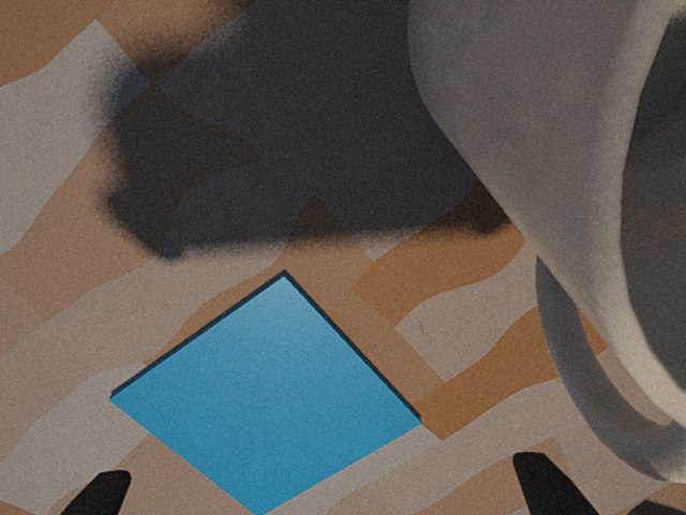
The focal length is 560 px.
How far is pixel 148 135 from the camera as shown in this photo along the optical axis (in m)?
0.16

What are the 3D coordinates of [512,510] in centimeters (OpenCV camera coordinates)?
(7.2, 10.7, 23.7)

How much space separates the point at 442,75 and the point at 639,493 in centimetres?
21.2

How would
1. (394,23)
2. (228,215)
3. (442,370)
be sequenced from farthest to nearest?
1. (442,370)
2. (228,215)
3. (394,23)

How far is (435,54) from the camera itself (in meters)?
0.11

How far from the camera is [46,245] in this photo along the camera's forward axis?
172 millimetres

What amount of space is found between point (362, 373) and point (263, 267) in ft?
0.17

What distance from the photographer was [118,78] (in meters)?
0.15

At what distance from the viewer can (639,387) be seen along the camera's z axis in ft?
0.69

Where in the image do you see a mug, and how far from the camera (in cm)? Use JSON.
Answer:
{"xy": [563, 182], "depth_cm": 5.6}

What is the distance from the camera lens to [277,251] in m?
0.18

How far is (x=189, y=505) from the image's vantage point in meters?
0.23

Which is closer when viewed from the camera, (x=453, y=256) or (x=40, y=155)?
(x=40, y=155)

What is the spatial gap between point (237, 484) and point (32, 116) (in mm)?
149

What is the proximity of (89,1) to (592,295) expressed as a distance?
141 mm

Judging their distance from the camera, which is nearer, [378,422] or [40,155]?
[40,155]

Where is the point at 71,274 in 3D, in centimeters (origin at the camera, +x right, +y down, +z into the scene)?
(-8.6, 0.5, 17.7)

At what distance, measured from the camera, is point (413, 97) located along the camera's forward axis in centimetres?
15.6

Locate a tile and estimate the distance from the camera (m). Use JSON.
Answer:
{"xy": [268, 399], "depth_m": 0.200}
